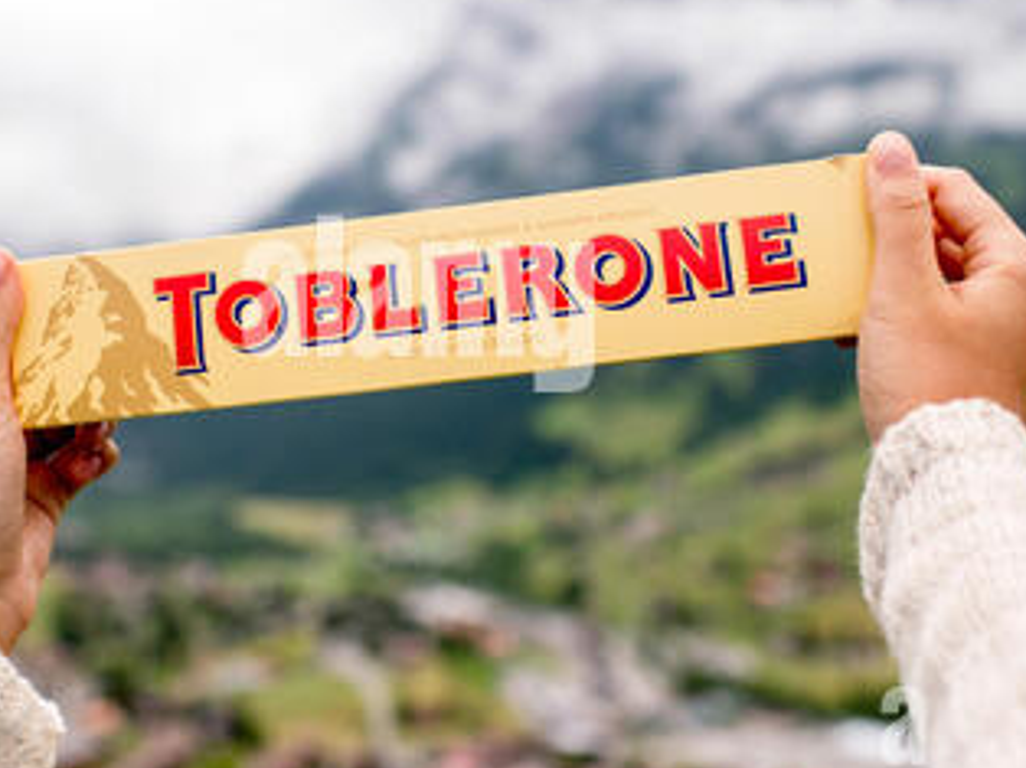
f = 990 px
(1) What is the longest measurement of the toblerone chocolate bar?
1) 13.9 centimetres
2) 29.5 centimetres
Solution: 2
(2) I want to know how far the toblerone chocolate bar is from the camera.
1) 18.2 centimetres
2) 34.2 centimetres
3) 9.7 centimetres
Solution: 2
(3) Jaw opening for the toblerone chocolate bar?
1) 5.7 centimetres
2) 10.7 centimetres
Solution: 1
